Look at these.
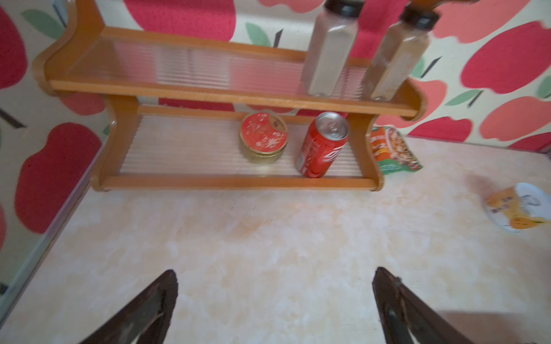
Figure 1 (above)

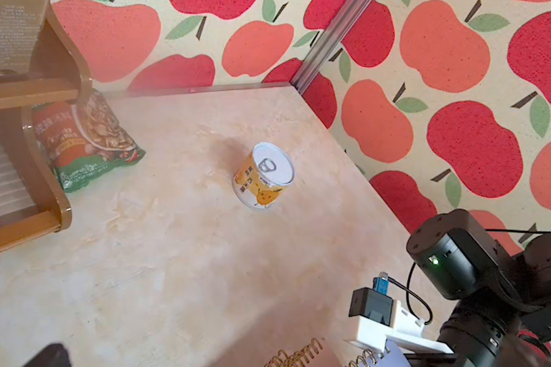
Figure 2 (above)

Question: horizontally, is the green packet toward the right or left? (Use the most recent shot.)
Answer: left

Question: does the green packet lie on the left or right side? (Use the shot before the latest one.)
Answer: right

